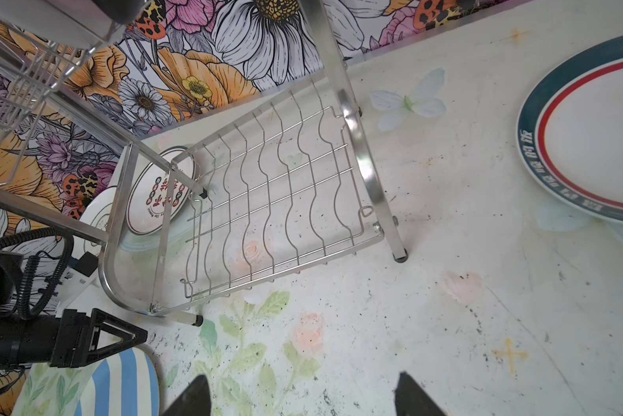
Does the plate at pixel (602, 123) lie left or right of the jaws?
right
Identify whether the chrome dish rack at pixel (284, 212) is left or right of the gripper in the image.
left
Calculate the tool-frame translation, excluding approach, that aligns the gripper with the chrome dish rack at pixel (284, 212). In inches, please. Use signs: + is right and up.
[-1.2, -2.5]
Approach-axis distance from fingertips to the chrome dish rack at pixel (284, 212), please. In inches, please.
12.2
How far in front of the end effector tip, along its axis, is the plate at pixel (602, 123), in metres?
0.225
